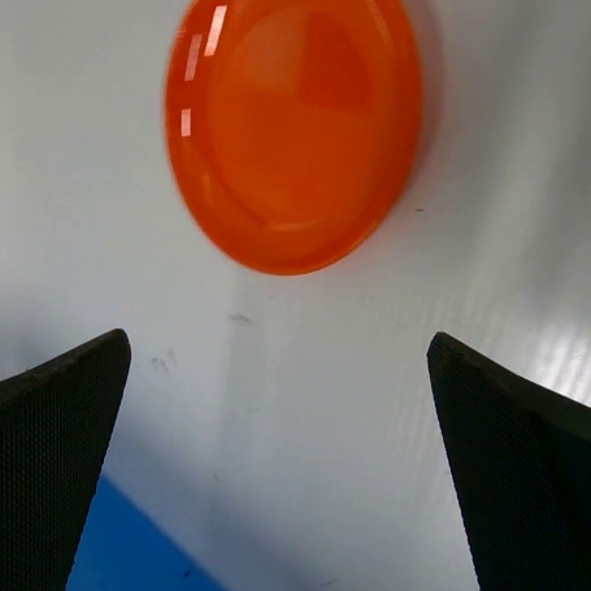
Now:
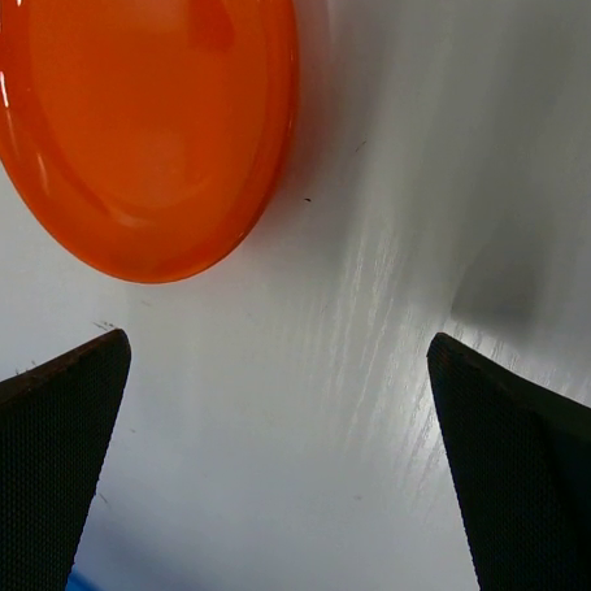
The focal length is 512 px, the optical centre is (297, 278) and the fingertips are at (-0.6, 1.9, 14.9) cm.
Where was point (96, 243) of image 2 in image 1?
[244, 243]
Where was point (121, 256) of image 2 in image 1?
[261, 254]
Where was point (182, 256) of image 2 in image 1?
[309, 256]
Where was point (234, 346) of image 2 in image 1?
[347, 332]
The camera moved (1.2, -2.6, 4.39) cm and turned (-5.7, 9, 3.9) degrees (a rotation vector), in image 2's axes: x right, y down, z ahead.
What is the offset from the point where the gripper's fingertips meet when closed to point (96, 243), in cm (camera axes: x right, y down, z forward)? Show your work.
In image 1: (244, 243)
Lens distortion: small
Without the rotation = (244, 243) rotated by (5.7, -9, -3.9) degrees = (155, 196)
Disparity in x = 155 - 96 = 59 px
Pixels from centre = 155 - 297 = -142 px
Depth = (focal length * move right - pixels from centre * move ahead) / disparity = (512 * 1.2 - (-142) * 4.39) / 59 = (614.4 - (-623.38)) / 59 = 1237.78 / 59 = 21.0 cm
Right of the camera = (x - centre x) * depth / focal length = (96 - 297) * 21.0 / 512 = -8.2 cm
Down from the camera = (y - centre y) * depth / focal length = (243 - 278) * 21.0 / 512 = -1.4 cm
Offset = (right, down, depth) - fingertips = (-8.2, -1.4, 21.0) - (-0.6, 1.9, 14.9) = (-7.6, -3.3, 6.1) cm
Between the fingers? no
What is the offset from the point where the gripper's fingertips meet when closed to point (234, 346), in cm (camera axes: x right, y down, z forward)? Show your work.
In image 1: (347, 332)
Lens distortion: small
Without the rotation = (347, 332) rotated by (5.7, -9, -3.9) degrees = (268, 280)
Disparity in y = 280 - 346 = -66 px
Pixels from centre = 280 - 278 = 2 px
Depth = (focal length * move down - pixels from centre * move ahead) / disparity = (512 * (-2.6) - 2 * 4.39) / (-66) = (-1331.2 - 8.78) / (-66) = -1339.98 / (-66) = 20.3 cm
Right of the camera = (x - centre x) * depth / focal length = (234 - 297) * 20.3 / 512 = -2.5 cm
Down from the camera = (y - centre y) * depth / focal length = (346 - 278) * 20.3 / 512 = 2.7 cm
Offset = (right, down, depth) - fingertips = (-2.5, 2.7, 20.3) - (-0.6, 1.9, 14.9) = (-1.9, 0.8, 5.4) cm
Between the fingers? no
